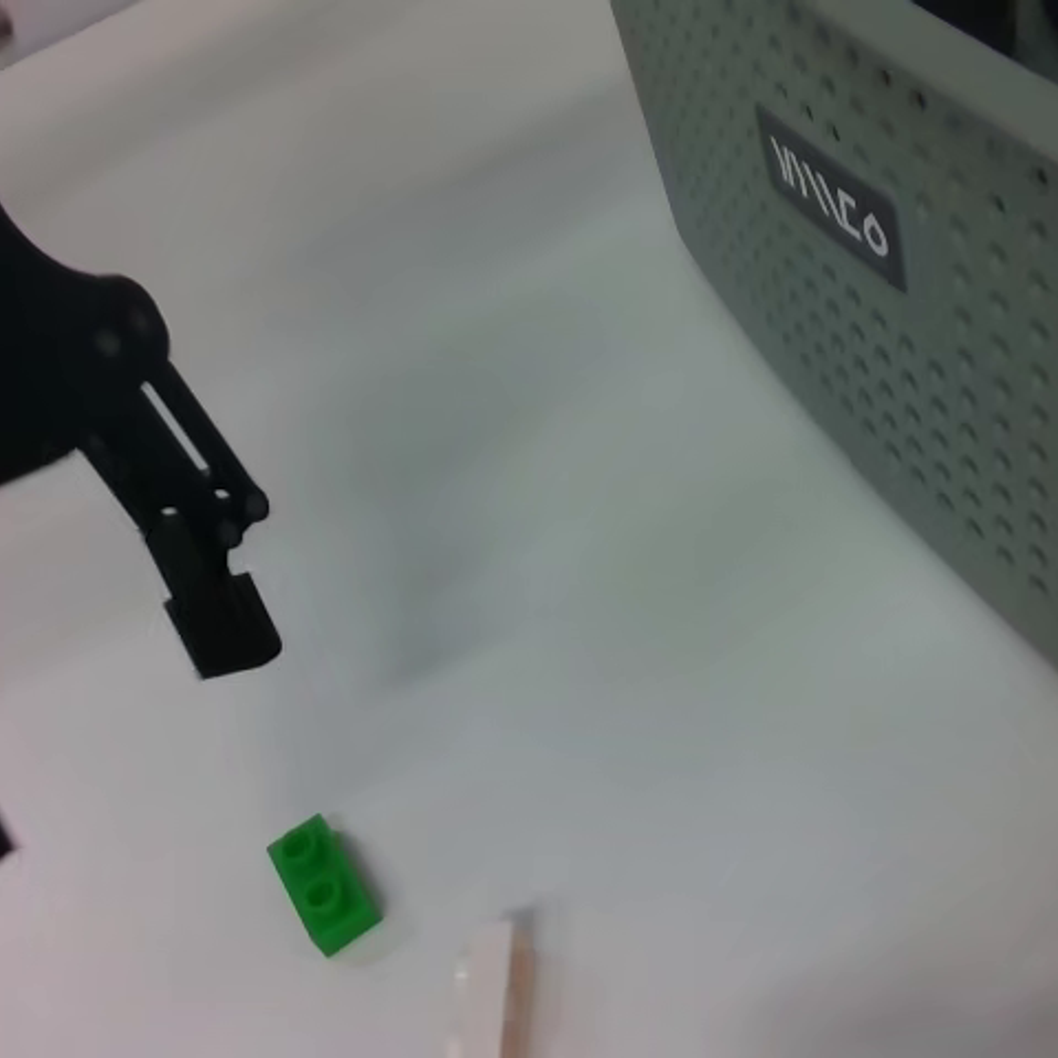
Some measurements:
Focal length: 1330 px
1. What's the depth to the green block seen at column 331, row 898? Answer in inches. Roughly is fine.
13
